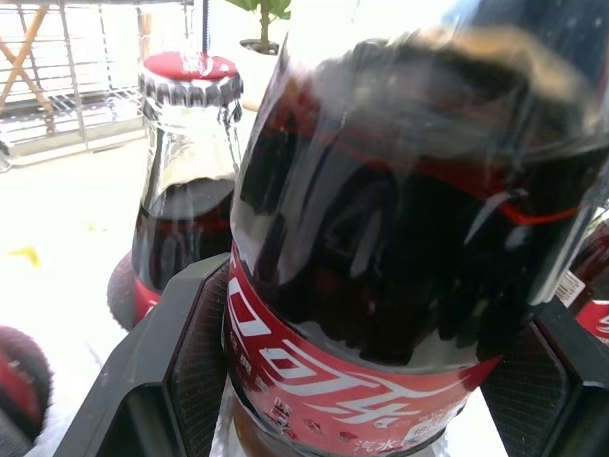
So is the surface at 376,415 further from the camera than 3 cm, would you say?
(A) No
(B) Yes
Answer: (B)
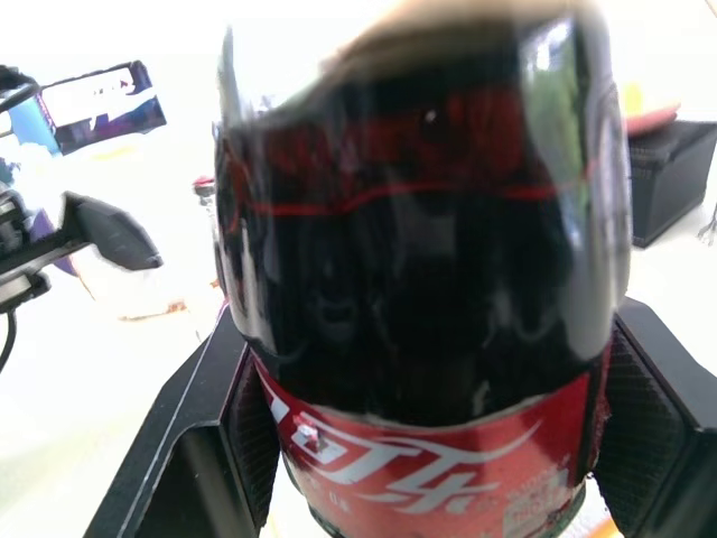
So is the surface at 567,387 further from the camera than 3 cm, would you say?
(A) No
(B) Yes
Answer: (B)
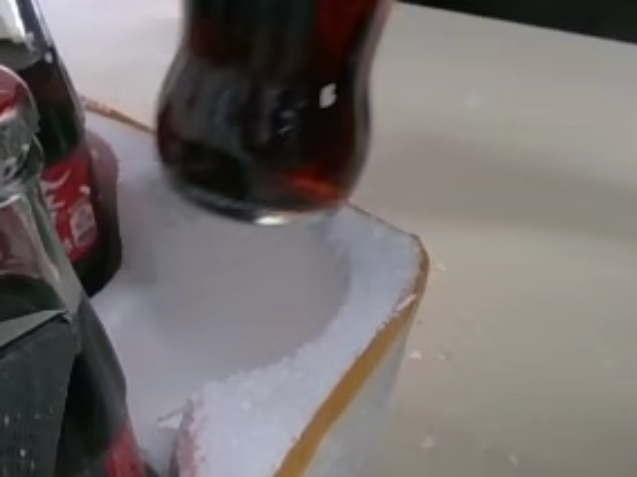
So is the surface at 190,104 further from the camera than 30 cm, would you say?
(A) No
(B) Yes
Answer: (A)
